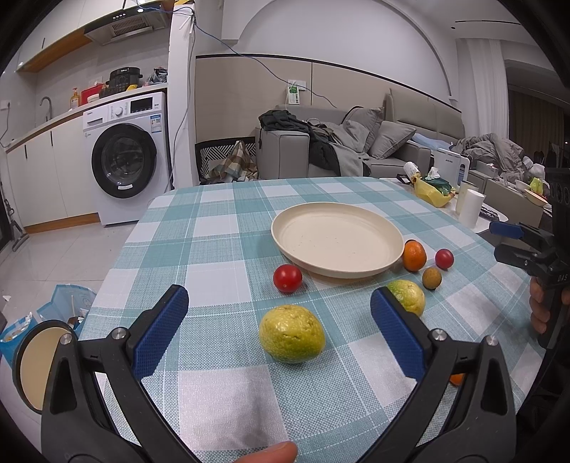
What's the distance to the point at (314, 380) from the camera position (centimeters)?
14.7 centimeters.
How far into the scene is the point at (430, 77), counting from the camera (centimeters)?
219.1 centimeters.
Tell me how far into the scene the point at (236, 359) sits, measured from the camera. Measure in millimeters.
167 millimeters.
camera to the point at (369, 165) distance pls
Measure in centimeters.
154.4 centimeters.
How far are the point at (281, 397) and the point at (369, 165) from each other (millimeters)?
1678 millimeters.
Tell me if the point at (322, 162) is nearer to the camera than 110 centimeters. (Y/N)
N.
